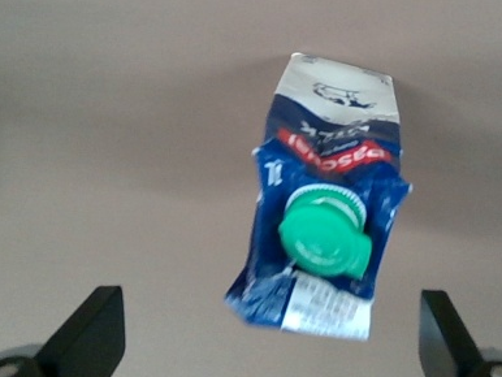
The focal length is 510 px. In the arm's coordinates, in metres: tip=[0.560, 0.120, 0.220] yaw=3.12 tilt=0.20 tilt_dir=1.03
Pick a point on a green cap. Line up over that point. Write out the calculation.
Green cap: pixel (323, 226)
Going straight down, the gripper lands at: (289, 250)
Offset right in the picture ≈ 0.014 m
Offset up in the picture ≈ 0.011 m
Picture right, in the arm's axes = (cos(yaw), sin(yaw)) = (cos(3.12), sin(3.12)) = (-1.000, 0.022)
Picture up, in the arm's axes = (-sin(yaw), cos(yaw)) = (-0.022, -1.000)
Move = offset right × picture right + offset up × picture up = 0.014 × (-1.000, 0.022) + 0.011 × (-0.022, -1.000) = (-0.014, -0.011) m
Target = tip + move = (0.560, 0.120) + (-0.014, -0.011) = (0.546, 0.109) m
Length of the move = √((-0.014)² + (-0.011)²) = 0.018 m
Lined up already (within 0.02 m)? 0.018 < 0.02, so yes
